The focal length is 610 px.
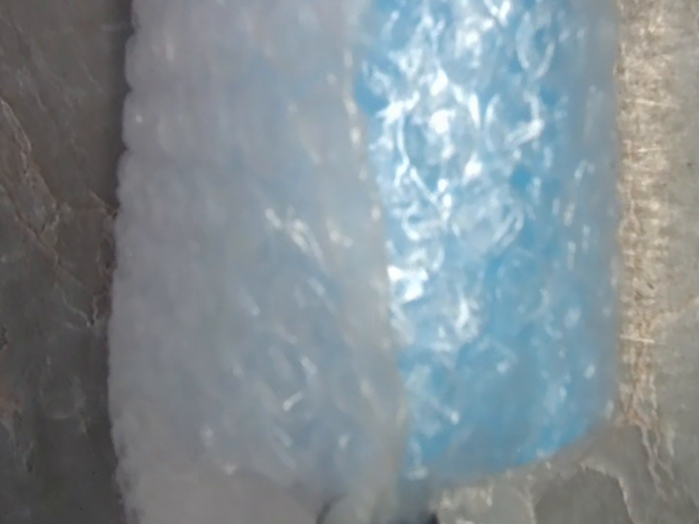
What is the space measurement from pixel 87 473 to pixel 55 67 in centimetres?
10.6

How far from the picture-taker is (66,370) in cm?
17.6

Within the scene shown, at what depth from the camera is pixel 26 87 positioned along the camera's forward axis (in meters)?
0.161

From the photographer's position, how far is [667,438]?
168 mm

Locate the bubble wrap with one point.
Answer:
[241,181]

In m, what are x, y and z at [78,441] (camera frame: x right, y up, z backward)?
(-0.075, -0.045, -0.180)

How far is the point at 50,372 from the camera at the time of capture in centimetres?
17.7

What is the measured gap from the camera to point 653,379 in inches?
6.48

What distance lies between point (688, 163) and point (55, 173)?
0.168m

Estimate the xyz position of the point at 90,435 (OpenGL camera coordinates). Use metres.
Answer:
(-0.072, -0.043, -0.179)

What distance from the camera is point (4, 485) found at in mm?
184

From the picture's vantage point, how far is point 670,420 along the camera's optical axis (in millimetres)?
166

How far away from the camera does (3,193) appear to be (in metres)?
0.168
